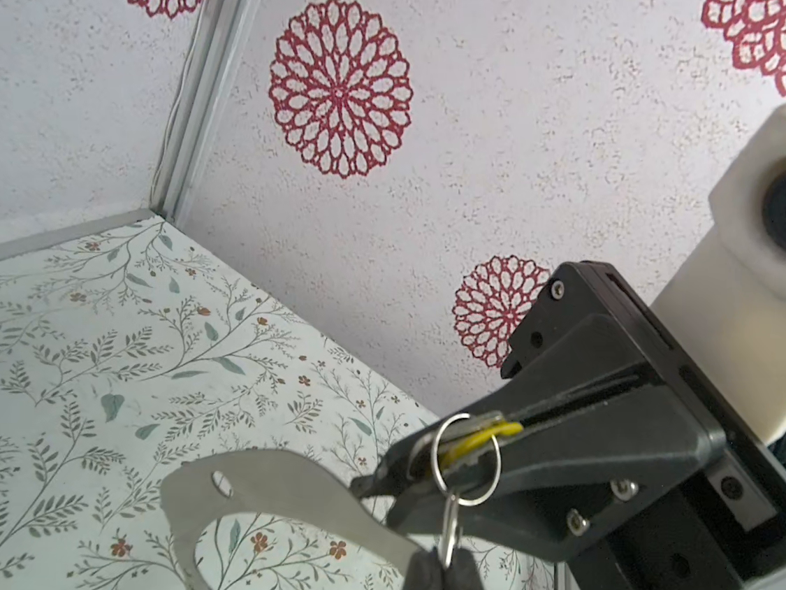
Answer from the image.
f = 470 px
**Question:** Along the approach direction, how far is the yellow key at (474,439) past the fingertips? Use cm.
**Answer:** 2.5

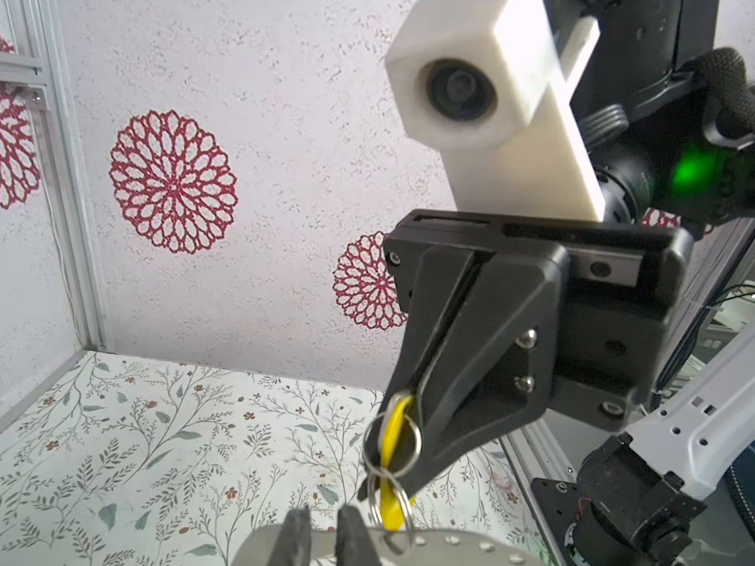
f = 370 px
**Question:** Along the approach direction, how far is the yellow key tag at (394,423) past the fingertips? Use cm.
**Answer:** 2.5

